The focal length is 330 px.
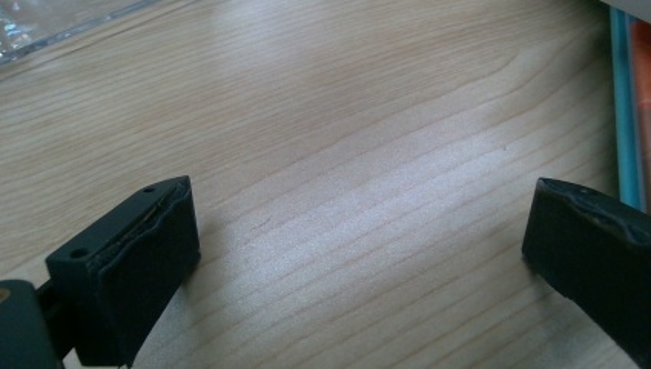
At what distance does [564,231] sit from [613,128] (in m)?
0.067

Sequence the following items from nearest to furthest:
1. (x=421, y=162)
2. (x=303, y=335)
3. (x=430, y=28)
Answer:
(x=303, y=335), (x=421, y=162), (x=430, y=28)

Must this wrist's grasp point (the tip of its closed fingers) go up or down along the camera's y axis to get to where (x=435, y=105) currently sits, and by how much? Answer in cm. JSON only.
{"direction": "up", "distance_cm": 3.0}

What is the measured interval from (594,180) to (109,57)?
0.579 ft

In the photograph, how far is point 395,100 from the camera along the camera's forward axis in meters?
0.117

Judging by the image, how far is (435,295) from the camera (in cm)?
9.0

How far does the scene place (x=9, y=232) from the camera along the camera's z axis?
0.325ft

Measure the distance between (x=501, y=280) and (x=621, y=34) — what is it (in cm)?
9.3

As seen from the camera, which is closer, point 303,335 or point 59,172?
point 303,335

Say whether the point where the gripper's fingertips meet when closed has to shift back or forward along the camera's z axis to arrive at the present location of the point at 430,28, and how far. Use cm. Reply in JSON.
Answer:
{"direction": "forward", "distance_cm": 2.1}

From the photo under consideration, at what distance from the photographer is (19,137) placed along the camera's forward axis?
0.371ft

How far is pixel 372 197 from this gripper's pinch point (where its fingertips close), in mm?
11

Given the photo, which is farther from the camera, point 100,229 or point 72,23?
point 72,23

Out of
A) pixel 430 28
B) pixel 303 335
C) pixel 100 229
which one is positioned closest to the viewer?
pixel 100 229

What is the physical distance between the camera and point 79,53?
0.129 meters

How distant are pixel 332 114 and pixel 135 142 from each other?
0.067m

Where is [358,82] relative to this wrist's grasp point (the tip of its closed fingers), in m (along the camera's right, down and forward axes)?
(0.002, -0.039, 0.009)

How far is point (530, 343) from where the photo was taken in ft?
0.279

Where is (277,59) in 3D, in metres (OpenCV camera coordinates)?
(-0.018, -0.047, 0.126)

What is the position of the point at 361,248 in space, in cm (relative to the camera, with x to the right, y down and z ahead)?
(1.0, 1.8, 9.6)

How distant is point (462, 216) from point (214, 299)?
7.5 cm

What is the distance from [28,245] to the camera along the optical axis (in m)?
0.097

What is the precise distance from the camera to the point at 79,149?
0.111m

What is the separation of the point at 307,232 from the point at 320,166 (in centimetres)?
2.2

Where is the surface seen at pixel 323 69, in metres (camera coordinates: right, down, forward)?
(-0.001, -0.043, 0.124)

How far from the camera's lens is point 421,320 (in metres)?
0.088
